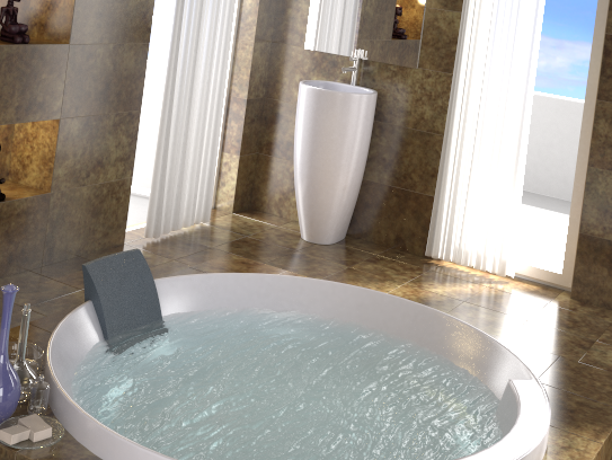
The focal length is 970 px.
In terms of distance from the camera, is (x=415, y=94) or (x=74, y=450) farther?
(x=415, y=94)

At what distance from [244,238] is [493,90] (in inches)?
64.5

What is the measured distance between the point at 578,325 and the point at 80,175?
2561mm

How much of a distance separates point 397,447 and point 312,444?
0.92 feet

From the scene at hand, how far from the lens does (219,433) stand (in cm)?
338

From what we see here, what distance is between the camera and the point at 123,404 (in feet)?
11.4

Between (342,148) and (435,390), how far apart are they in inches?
77.7

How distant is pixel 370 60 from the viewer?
5770mm

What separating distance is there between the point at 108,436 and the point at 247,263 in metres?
1.95

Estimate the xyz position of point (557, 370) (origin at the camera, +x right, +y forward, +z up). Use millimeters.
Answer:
(999, 4109, -536)

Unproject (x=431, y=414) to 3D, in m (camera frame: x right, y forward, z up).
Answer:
(0.44, 3.70, -0.62)

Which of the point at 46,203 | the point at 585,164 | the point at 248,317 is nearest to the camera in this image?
the point at 248,317

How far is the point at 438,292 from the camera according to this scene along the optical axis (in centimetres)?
525

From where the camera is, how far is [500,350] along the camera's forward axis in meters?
4.03

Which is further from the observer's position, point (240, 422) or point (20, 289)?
point (20, 289)

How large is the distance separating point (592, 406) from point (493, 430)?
1.43 ft

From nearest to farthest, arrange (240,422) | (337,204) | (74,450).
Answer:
(74,450) < (240,422) < (337,204)

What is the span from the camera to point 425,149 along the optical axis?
224 inches

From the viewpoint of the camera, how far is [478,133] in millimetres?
5507

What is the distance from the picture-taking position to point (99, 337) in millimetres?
3918

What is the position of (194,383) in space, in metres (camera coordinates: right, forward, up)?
(-0.39, 3.69, -0.52)

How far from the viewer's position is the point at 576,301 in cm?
539

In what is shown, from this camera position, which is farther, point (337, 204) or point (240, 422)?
point (337, 204)
